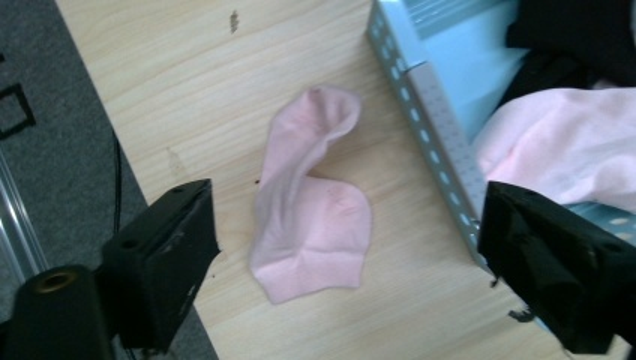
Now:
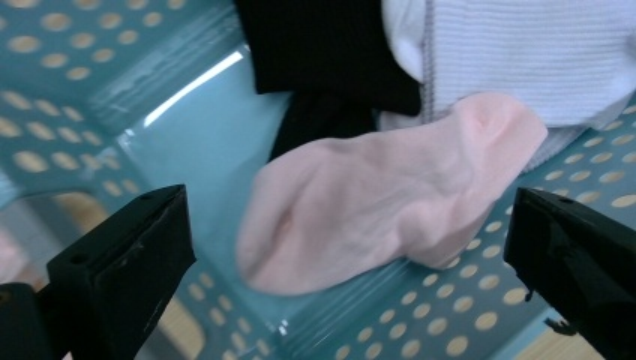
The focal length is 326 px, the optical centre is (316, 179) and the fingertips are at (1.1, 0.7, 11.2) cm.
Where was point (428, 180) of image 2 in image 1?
out of view
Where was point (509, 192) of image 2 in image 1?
out of view
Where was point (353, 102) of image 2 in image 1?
[587, 66]
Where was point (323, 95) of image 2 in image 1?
[563, 56]
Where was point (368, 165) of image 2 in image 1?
[602, 113]
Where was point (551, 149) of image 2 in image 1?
out of view
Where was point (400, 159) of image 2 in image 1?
[634, 112]
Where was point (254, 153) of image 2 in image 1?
[488, 93]
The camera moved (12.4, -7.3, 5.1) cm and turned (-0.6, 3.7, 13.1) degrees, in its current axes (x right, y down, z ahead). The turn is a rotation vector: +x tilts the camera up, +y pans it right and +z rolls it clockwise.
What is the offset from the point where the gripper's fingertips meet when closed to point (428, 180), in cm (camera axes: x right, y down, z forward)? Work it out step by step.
Match in image 1: out of view, so can't triangulate
Estimated depth ≈ 15.9 cm
Right of the camera = (x − centre x) × depth ÷ focal length = (428 − 316) × 15.9 ÷ 326 = 5.5 cm
Down from the camera = (y − centre y) × depth ÷ focal length = (180 − 179) × 15.9 ÷ 326 = 0.0 cm
From the fingertips = (right, down, depth) − fingertips = (5.5, 0.0, 15.9) − (1.1, 0.7, 11.2) = (4.4, -0.7, 4.7) cm
Between the fingers? no
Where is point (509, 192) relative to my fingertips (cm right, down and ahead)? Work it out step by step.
Match in image 1: out of view, so can't triangulate
Estimated depth ≈ 19.1 cm
Right of the camera = (x − centre x) × depth ÷ focal length = (509 − 316) × 19.1 ÷ 326 = 11.3 cm
Down from the camera = (y − centre y) × depth ÷ focal length = (192 − 179) × 19.1 ÷ 326 = 0.8 cm
From the fingertips = (right, down, depth) − fingertips = (11.3, 0.8, 19.1) − (1.1, 0.7, 11.2) = (10.2, 0.1, 7.9) cm
Between the fingers? no
